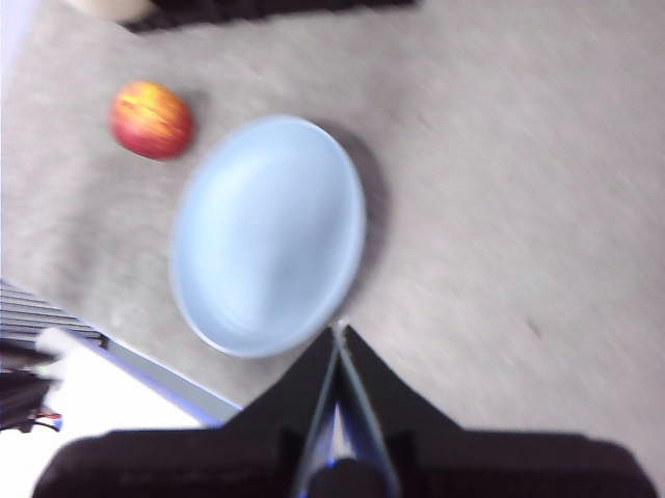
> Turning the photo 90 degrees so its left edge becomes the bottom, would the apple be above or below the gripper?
Below
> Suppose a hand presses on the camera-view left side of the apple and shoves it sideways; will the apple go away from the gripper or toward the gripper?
Toward the gripper
